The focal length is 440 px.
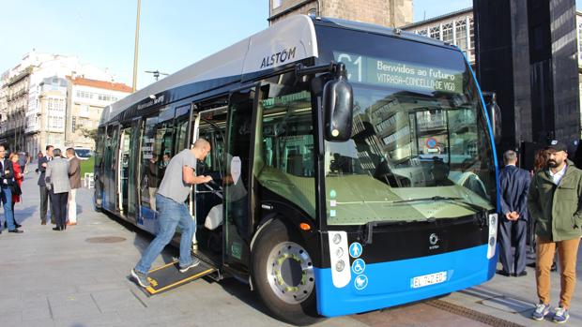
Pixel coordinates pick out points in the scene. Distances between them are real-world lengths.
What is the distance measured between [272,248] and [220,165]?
201cm

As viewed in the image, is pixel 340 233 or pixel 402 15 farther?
pixel 402 15

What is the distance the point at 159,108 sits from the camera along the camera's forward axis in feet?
27.7

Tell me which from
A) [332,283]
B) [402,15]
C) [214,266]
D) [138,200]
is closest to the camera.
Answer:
[332,283]

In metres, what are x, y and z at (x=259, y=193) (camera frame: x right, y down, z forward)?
(-0.34, 0.33, 4.83)

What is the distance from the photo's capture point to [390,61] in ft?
15.3

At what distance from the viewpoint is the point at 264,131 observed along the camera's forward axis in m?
4.88

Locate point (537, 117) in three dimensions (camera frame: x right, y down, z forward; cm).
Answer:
(568, -106, 1023)

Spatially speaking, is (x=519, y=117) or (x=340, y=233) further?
(x=519, y=117)

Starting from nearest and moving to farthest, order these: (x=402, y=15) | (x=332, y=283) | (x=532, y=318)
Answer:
(x=332, y=283) → (x=532, y=318) → (x=402, y=15)

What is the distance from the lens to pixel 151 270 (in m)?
6.03

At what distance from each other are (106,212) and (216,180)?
958 centimetres

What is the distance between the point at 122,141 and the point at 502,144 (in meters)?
9.05

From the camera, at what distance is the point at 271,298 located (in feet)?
15.0

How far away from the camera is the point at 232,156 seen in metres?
5.43

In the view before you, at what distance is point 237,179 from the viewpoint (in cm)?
526

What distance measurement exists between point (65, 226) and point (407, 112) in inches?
363

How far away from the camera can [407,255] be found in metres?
4.20

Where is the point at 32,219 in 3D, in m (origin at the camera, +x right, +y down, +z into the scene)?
(-7.23, 1.57, 12.39)

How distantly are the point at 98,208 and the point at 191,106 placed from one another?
380 inches

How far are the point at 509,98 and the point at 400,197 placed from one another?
7345mm

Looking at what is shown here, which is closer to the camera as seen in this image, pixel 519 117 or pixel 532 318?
pixel 532 318

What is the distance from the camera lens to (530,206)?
4.98 meters
